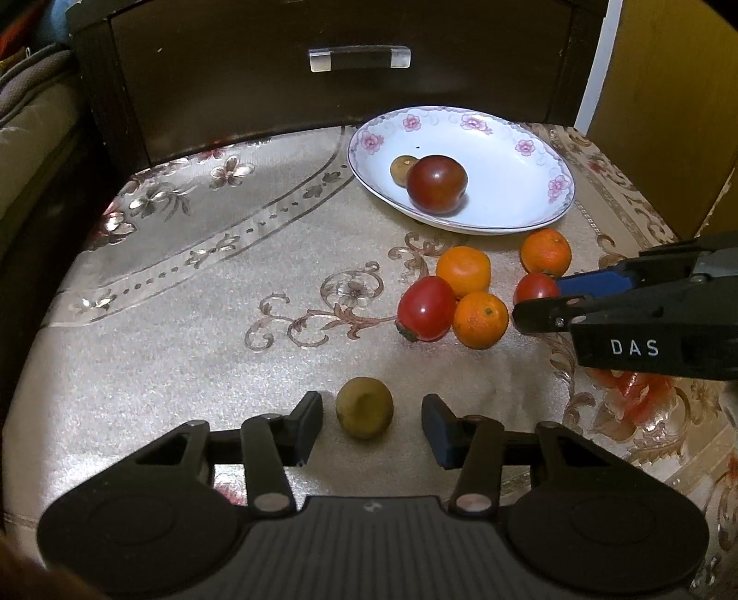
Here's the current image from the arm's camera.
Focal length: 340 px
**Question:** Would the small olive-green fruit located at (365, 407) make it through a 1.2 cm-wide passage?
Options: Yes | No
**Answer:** No

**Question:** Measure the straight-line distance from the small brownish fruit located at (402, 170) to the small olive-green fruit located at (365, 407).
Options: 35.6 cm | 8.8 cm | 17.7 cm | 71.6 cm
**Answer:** 17.7 cm

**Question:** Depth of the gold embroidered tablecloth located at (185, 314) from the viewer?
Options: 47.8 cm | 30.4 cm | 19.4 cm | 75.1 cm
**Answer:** 19.4 cm

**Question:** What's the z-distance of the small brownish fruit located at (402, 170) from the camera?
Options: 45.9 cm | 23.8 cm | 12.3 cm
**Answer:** 23.8 cm

